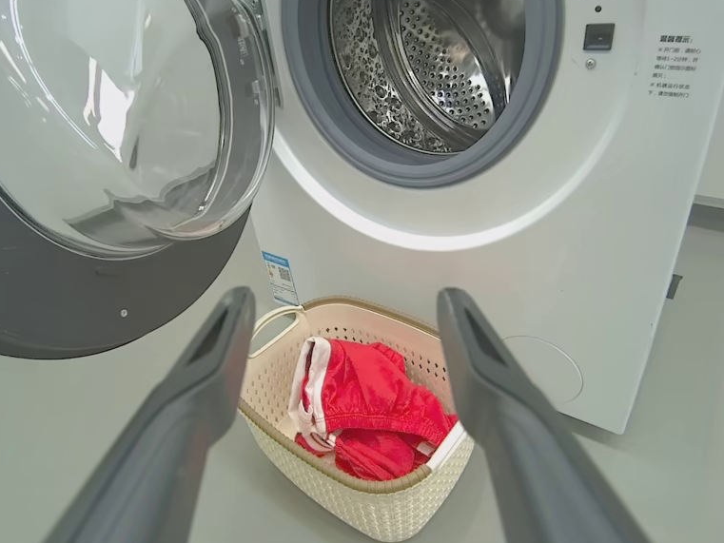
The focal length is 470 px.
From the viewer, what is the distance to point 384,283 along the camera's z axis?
2.134ft

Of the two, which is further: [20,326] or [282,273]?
[282,273]

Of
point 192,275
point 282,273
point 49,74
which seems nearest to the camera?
point 49,74

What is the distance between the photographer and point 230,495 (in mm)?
560

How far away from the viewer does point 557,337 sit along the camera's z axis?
53.4cm

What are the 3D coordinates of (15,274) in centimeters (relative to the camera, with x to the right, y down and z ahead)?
(-24.2, 0.2, 30.6)

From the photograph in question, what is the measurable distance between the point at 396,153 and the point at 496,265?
17.9 centimetres

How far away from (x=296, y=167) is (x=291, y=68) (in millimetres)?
132

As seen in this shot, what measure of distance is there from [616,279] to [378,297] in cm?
30.3

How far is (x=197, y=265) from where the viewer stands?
48.1 cm

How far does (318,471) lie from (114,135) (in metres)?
0.343

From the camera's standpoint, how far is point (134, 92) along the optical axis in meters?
0.357

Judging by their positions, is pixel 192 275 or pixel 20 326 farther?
pixel 192 275

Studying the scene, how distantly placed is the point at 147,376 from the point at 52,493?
0.211m

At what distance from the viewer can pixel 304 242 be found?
2.321ft

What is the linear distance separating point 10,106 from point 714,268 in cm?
100.9

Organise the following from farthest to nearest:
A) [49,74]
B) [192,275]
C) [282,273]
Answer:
[282,273]
[192,275]
[49,74]

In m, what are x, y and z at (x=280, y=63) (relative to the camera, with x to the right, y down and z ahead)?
(-0.102, -0.259, 0.564)

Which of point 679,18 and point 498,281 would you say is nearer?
point 679,18

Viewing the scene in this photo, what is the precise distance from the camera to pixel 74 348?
36.4 centimetres

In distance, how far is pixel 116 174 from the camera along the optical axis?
0.353 meters

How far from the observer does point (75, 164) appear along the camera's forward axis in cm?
32.6

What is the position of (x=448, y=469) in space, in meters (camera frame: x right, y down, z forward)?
(0.080, 0.186, 0.454)
